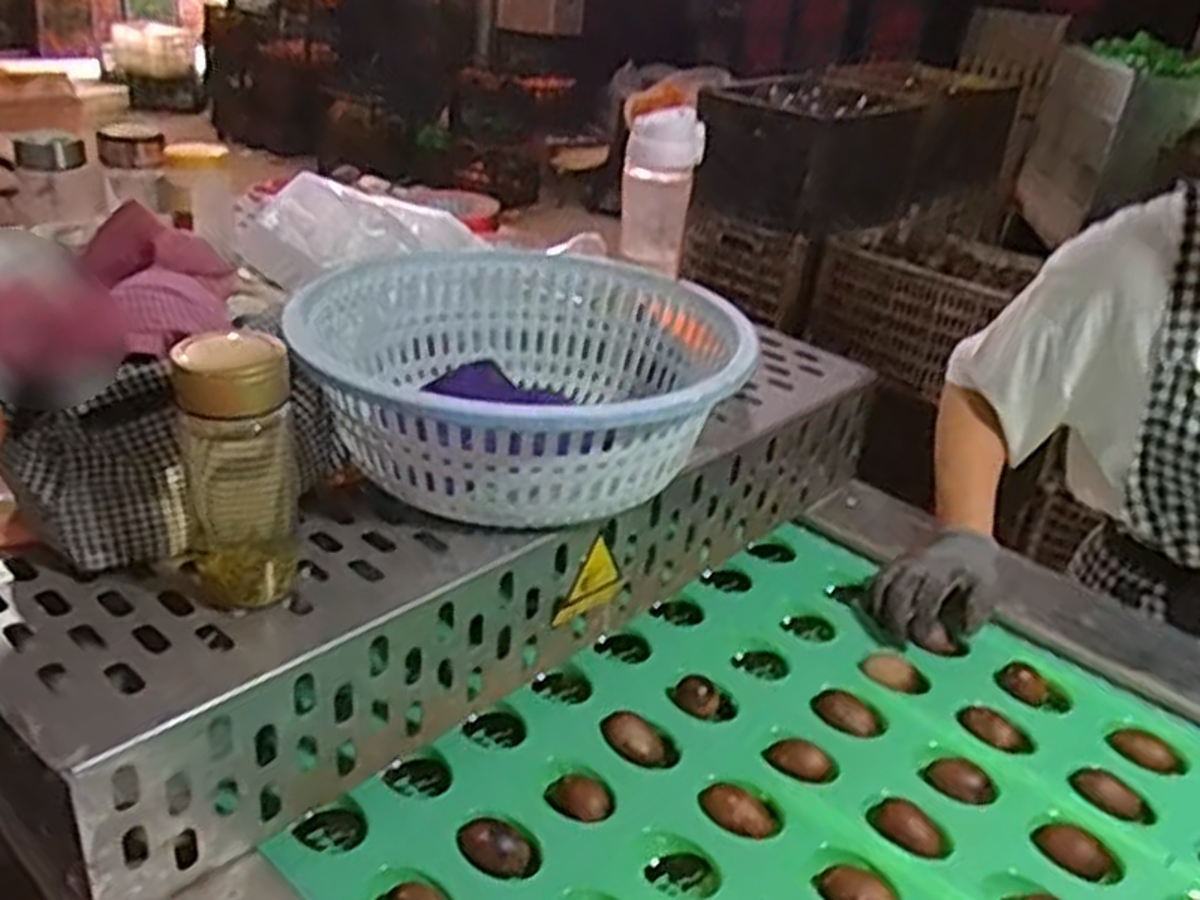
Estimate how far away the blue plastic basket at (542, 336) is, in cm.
90.5
